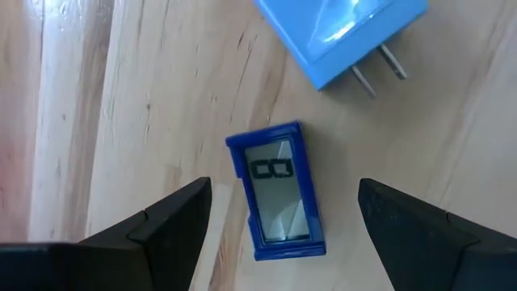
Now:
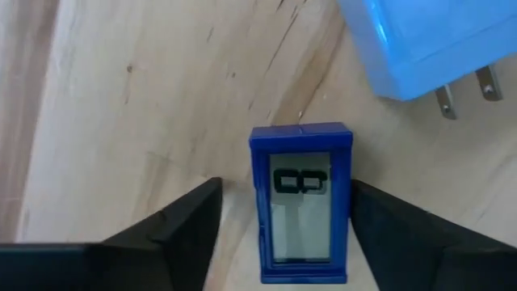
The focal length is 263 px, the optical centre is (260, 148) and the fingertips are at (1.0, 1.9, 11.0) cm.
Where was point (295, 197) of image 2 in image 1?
[270, 182]
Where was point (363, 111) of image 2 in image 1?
[315, 107]
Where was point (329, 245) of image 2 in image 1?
[307, 222]
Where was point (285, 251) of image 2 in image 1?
[272, 231]
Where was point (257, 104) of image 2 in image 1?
[235, 118]
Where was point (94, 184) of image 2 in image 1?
[132, 194]
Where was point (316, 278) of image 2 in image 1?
[299, 252]
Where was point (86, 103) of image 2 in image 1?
[123, 135]
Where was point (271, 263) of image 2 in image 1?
[262, 243]
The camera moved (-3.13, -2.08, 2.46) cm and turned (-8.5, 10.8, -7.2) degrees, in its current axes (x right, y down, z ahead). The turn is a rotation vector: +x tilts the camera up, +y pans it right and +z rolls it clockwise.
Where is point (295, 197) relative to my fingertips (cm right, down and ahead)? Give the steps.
Match in image 1: (270, 182)
Lens distortion: small
Without the rotation = (270, 182) rotated by (8.5, -10.8, 7.2) degrees = (218, 141)
Parallax in x = 218 - 295 = -77 px
Pixels from centre = 218 - 260 = -42 px
Depth = (focal length * move right - pixels from centre * move ahead) / parallax = (263 * (-3.13) - (-42) * 2.46) / (-77) = (-823.19 - (-103.32)) / (-77) = -719.87 / (-77) = 9.3 cm
Right of the camera = (x - centre x) * depth / focal length = (295 - 260) * 9.3 / 263 = 1.2 cm
Down from the camera = (y - centre y) * depth / focal length = (197 - 148) * 9.3 / 263 = 1.7 cm
From the fingertips = (right, down, depth) - fingertips = (1.2, 1.7, 9.3) - (1.0, 1.9, 11.0) = (0.2, -0.2, -1.7) cm
Between the fingers? yes
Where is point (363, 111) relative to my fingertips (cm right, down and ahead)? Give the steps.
Match in image 1: (315, 107)
Lens distortion: small
Without the rotation = (315, 107) rotated by (8.5, -10.8, 7.2) degrees = (273, 72)
Parallax in x = 273 - 363 = -90 px
Pixels from centre = 273 - 260 = 13 px
Depth = (focal length * move right - pixels from centre * move ahead) / parallax = (263 * (-3.13) - 13 * 2.46) / (-90) = (-823.19 - 31.98) / (-90) = -855.17 / (-90) = 9.5 cm
Right of the camera = (x - centre x) * depth / focal length = (363 - 260) * 9.5 / 263 = 3.7 cm
Down from the camera = (y - centre y) * depth / focal length = (111 - 148) * 9.5 / 263 = -1.3 cm
From the fingertips = (right, down, depth) - fingertips = (3.7, -1.3, 9.5) - (1.0, 1.9, 11.0) = (2.7, -3.2, -1.5) cm
Between the fingers? no
